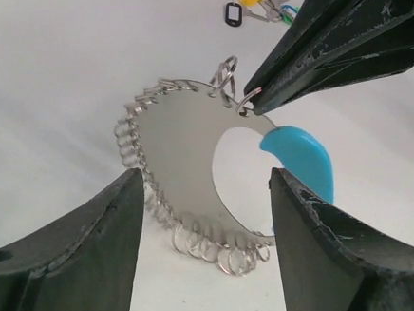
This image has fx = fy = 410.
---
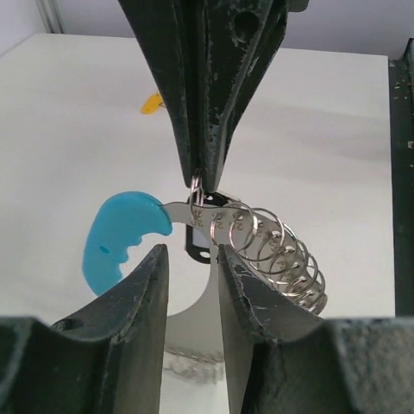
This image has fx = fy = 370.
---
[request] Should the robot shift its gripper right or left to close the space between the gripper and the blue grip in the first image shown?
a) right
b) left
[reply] a)
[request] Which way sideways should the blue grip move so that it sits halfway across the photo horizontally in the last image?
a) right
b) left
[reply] a)
